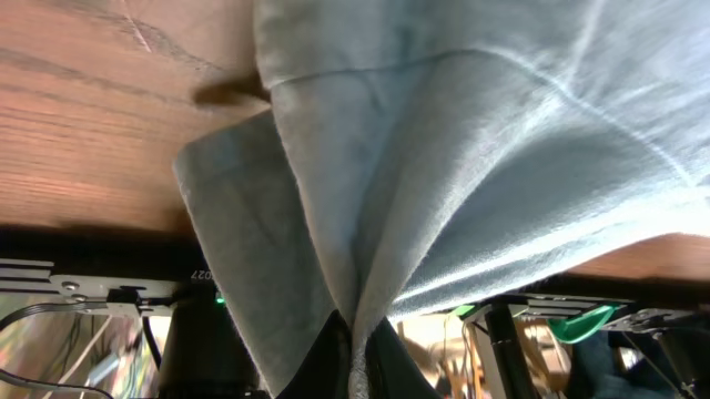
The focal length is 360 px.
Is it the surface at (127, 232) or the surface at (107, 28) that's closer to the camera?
surface at (107, 28)
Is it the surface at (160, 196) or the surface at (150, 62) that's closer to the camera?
surface at (150, 62)
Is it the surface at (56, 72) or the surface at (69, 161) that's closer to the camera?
surface at (56, 72)
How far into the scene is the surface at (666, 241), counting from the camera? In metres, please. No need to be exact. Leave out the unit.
0.30
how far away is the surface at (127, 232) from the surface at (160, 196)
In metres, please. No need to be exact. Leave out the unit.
0.05
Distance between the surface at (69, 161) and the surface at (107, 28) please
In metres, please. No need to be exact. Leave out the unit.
0.08
